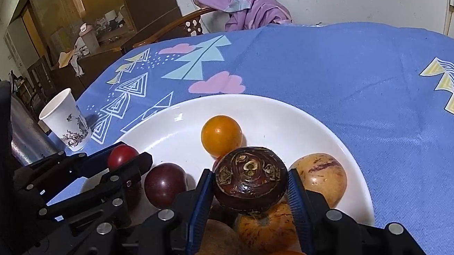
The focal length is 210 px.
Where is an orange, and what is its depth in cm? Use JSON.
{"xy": [221, 133], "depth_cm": 17.9}
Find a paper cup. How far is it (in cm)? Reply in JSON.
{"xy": [69, 132], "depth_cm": 23.8}
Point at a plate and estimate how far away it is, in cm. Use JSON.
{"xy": [271, 124], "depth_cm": 19.7}
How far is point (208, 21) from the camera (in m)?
1.126
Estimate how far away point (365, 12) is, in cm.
94.3
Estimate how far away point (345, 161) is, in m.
0.142
